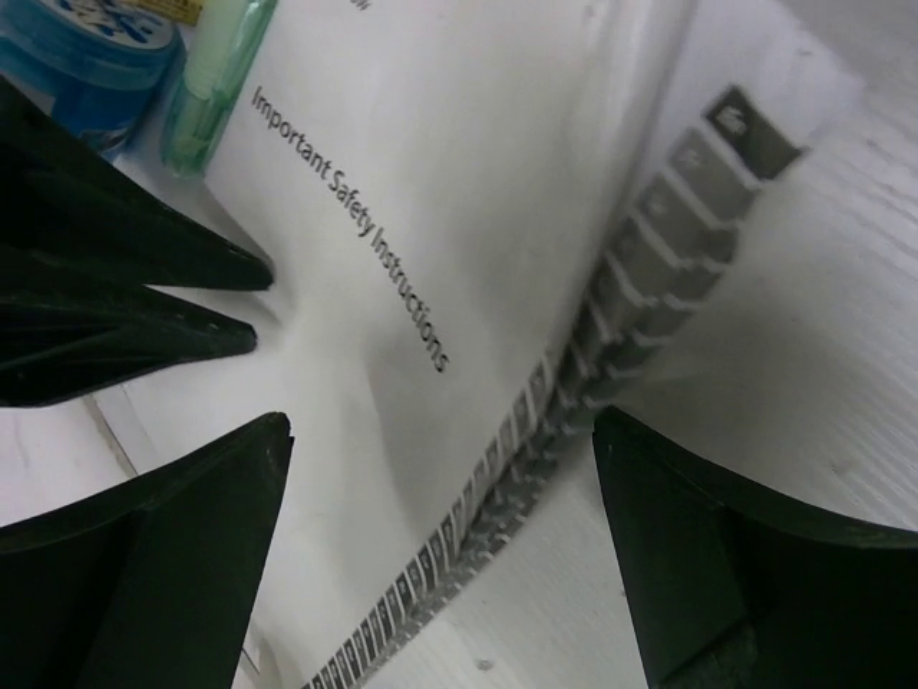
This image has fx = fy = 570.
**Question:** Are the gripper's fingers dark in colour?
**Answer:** Yes, the gripper's fingers are black.

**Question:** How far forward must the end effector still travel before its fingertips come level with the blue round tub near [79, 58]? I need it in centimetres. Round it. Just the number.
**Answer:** 12

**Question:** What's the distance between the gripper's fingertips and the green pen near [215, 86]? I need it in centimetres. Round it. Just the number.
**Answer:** 15

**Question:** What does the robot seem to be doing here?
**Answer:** Handling a printed booklet

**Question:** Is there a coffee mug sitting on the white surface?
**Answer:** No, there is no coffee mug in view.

